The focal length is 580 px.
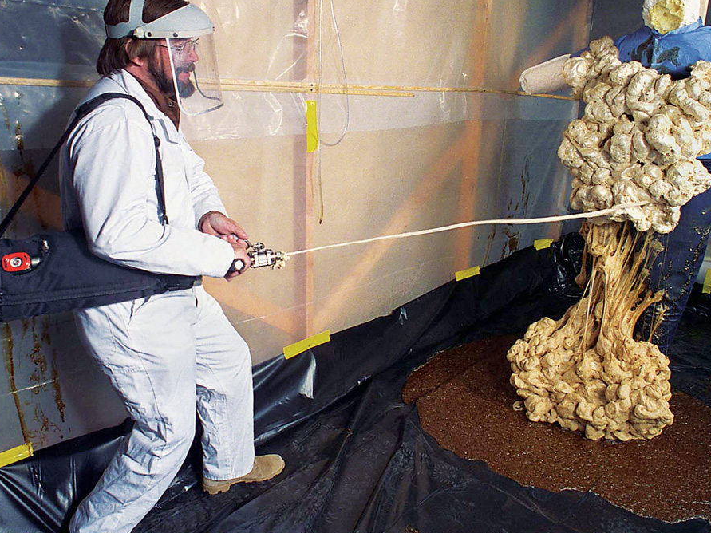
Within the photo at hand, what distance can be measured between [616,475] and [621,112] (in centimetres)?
124

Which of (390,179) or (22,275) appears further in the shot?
(390,179)

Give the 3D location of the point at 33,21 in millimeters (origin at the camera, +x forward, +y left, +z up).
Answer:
(1643, 888, 677)

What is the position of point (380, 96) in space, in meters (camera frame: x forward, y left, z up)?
(2.53, -0.11, 0.75)

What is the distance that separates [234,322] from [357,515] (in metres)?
0.91

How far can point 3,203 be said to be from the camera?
1727mm

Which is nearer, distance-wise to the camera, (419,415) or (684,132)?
(684,132)

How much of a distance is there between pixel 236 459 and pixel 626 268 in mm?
1560

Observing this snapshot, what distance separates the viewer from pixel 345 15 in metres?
2.31

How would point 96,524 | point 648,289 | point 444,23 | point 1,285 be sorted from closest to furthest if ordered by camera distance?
point 1,285 → point 96,524 → point 648,289 → point 444,23

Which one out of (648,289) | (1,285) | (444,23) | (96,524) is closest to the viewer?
(1,285)

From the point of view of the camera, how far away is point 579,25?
3722mm

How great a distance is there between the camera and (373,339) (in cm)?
276

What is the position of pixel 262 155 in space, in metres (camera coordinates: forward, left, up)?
(2.24, 0.35, 0.43)

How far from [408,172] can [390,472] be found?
56.3 inches

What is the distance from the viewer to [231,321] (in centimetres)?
236

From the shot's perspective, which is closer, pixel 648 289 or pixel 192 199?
pixel 192 199

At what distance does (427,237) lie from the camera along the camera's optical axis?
10.0 feet

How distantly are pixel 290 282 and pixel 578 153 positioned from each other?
1276 mm

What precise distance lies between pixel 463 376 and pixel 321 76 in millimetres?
1438

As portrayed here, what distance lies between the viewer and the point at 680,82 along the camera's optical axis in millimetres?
1757

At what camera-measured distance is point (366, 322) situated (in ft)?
9.27

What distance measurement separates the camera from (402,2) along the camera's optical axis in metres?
2.51
